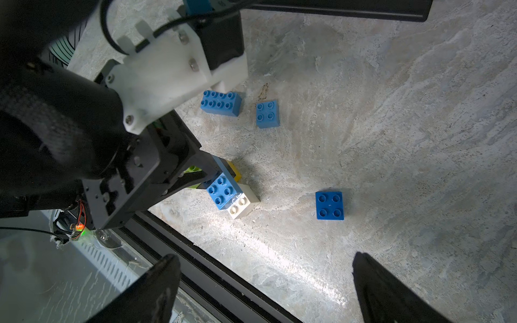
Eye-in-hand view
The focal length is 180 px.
Can the hand, opened 2in, get around the square blue brick at pixel <329, 200>?
A) No
B) Yes
B
